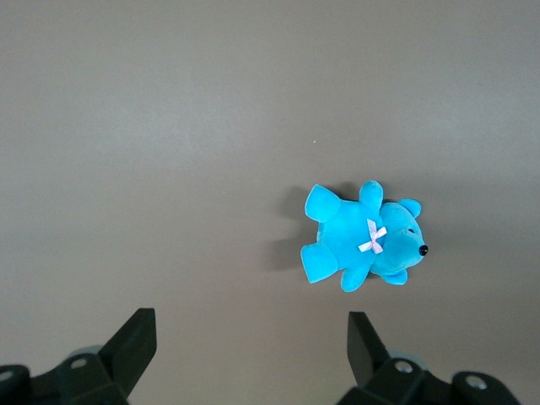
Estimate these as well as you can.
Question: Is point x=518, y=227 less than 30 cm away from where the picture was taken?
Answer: No

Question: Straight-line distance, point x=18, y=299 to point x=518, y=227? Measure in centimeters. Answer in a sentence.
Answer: The direct distance between point x=18, y=299 and point x=518, y=227 works out to 87.5 cm.

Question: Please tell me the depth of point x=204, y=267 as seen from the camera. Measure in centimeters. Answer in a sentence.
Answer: The distance from the camera to point x=204, y=267 comes out to 56.7 cm.

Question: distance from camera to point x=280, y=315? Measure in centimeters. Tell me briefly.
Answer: The z-distance from the camera to point x=280, y=315 is 57.6 cm.

